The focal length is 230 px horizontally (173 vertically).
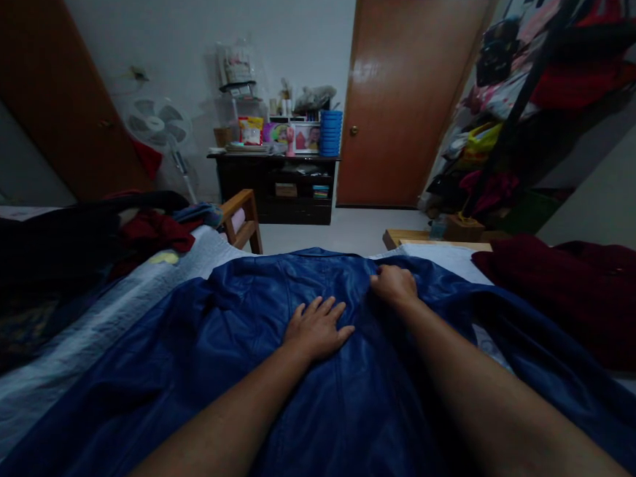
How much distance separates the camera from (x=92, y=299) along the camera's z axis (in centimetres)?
32.6

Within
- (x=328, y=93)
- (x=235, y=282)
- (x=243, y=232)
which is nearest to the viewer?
(x=235, y=282)

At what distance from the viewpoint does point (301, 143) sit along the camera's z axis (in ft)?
5.57

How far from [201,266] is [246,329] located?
24.3 centimetres

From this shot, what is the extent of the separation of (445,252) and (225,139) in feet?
5.65

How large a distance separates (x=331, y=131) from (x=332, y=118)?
0.09m

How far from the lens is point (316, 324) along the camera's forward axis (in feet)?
1.26

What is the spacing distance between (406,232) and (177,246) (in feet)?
3.40

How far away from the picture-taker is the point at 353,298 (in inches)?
18.99

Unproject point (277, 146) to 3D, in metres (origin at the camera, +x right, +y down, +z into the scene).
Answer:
(-0.273, -0.819, 1.533)

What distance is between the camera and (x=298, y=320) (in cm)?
40.0

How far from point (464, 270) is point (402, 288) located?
0.826 ft

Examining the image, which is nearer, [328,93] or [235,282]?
[235,282]

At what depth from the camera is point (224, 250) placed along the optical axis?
628mm

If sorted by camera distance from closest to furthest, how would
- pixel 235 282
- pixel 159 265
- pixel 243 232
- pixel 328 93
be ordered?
pixel 159 265
pixel 235 282
pixel 243 232
pixel 328 93

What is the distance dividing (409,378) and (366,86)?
7.714 feet

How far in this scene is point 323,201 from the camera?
5.886 ft

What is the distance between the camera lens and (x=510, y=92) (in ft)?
3.93

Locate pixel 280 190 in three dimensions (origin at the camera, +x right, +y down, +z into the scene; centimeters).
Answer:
(-29.3, -49.2, 174.9)

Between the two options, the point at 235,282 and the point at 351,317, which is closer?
the point at 351,317

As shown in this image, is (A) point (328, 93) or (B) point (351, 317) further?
(A) point (328, 93)

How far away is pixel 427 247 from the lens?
649 mm

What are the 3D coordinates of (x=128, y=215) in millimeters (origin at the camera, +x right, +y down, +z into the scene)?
(-366, -58, 433)
